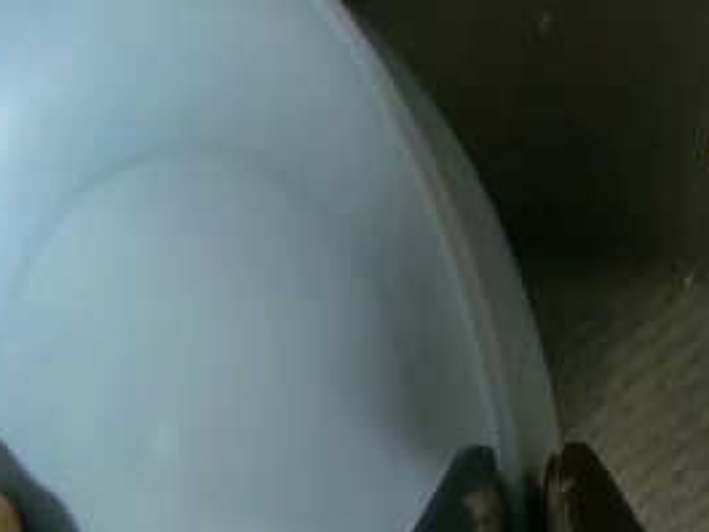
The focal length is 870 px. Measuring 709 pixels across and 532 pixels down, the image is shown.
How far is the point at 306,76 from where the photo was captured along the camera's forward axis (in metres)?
0.140

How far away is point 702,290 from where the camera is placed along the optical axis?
18.3 cm

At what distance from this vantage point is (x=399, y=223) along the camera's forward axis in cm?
13.4

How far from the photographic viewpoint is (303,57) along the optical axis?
13.9cm

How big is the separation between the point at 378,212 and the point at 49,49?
6.5 cm

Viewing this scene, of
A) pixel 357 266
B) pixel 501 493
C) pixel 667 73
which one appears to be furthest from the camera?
pixel 667 73

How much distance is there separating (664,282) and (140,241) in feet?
0.359

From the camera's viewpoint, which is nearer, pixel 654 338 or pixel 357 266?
pixel 357 266

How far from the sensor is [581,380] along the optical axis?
0.199 m

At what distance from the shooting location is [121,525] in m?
0.159

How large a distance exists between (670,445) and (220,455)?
9.9 centimetres

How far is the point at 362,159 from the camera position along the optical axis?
0.137 metres

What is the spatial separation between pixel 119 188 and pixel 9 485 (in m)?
0.056

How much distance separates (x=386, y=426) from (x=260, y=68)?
6.0cm

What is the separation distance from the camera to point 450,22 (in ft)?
0.701

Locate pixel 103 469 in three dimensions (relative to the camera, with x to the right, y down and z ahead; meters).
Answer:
(-0.041, 0.034, 0.162)

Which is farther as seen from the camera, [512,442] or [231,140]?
[231,140]

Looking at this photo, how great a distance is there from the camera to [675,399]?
0.615 ft

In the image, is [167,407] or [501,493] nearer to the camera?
[501,493]

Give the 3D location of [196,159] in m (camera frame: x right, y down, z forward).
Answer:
(-0.026, -0.018, 0.153)

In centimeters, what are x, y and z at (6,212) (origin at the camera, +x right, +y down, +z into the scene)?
(-6.1, -1.0, 17.0)

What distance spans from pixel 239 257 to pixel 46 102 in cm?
4.5

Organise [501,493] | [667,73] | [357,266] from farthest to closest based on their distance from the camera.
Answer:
1. [667,73]
2. [357,266]
3. [501,493]
